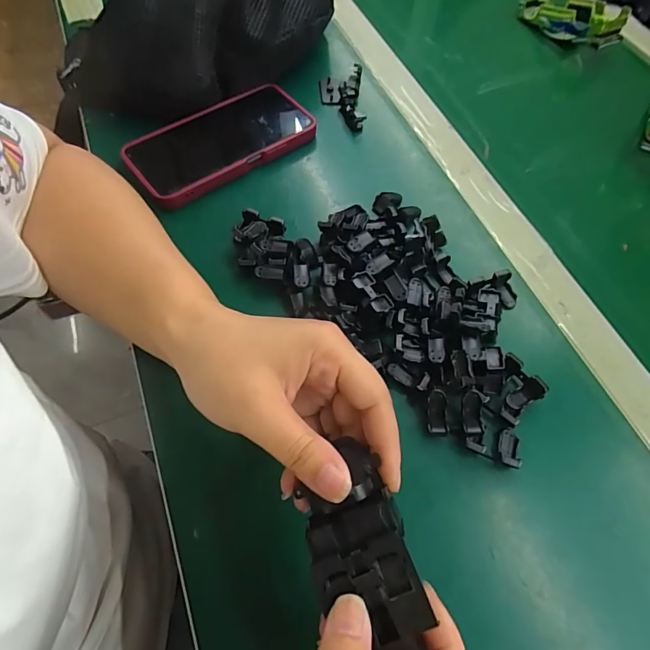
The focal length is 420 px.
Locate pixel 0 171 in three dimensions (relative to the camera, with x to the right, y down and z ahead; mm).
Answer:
(-180, -86, 239)

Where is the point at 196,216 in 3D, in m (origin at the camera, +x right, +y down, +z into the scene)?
(-0.108, -0.093, 0.359)

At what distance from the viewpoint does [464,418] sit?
0.272 metres

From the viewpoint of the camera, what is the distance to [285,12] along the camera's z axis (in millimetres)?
395

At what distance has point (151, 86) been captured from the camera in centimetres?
39.7

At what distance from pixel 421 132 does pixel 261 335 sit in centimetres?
30.8

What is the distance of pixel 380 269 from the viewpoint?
31.0 centimetres

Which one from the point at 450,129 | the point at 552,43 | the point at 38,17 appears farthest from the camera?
the point at 38,17

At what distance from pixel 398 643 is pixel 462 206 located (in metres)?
0.316

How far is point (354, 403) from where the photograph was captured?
202 millimetres

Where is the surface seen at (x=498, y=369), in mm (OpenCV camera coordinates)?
(117, 30, 278)

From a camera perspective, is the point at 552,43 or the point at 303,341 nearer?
the point at 303,341

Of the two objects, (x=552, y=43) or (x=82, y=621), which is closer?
(x=82, y=621)

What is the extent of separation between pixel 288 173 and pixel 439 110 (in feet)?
0.573

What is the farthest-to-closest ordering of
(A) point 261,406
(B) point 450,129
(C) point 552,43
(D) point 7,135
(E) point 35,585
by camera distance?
1. (C) point 552,43
2. (B) point 450,129
3. (D) point 7,135
4. (E) point 35,585
5. (A) point 261,406

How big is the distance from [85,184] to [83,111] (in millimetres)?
184

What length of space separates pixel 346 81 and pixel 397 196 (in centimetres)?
16.7

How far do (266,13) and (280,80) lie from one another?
5.7 centimetres

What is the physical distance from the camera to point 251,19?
1.272 feet

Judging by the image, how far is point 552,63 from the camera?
0.466m

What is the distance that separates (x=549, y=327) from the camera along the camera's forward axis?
31.4cm

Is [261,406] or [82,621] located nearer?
[261,406]

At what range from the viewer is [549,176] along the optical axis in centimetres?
39.4
